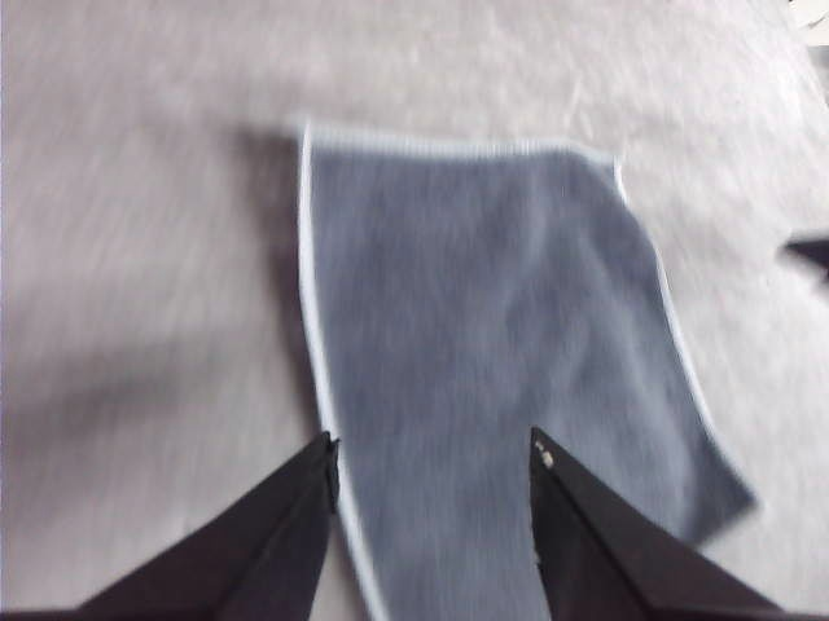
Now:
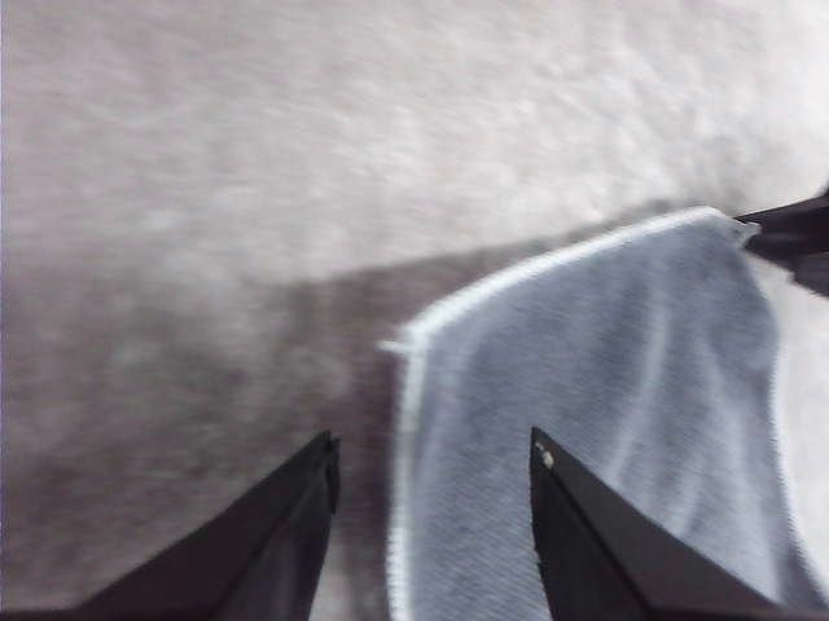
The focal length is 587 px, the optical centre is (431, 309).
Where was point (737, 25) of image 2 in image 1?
[618, 34]
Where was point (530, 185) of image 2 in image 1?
[422, 108]
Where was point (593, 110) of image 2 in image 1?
[477, 71]
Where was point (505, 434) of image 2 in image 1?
[400, 258]
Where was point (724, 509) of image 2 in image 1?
[616, 374]
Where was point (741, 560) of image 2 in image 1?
[639, 422]
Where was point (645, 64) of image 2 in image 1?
[525, 48]
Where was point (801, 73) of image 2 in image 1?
[693, 78]
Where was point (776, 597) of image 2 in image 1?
[686, 469]
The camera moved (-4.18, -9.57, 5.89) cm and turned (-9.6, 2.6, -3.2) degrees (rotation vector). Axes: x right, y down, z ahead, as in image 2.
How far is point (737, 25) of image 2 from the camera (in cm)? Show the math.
Same point in image 1: (618, 34)
Lens distortion: small
Corrected for the turn = (618, 34) rotated by (9.6, -2.6, 3.2) degrees = (625, -80)
Shift in x = 625 - 737 = -112 px
Pixels from centre = 625 - 431 = 194 px
Depth = (focal length × move right - pixels from centre × move ahead) / shift = (587 × (-4.18) - 194 × 5.89) / (-112) = (-2453.66 - 1142.66) / (-112) = -3596.32 / (-112) = 32.1 cm
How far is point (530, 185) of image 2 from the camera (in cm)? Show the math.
Same point in image 1: (422, 108)
Lens distortion: small
Corrected for the turn = (422, 108) rotated by (9.6, -2.6, 3.2) degrees = (409, -11)
Shift in y = -11 - 185 = -196 px
Pixels from centre = -11 - 309 = -320 px
Depth = (focal length × move down - pixels from centre × move ahead) / shift = (587 × (-9.57) - (-320) × 5.89) / (-196) = (-5617.59 - (-1884.8)) / (-196) = -3732.79 / (-196) = 19.0 cm
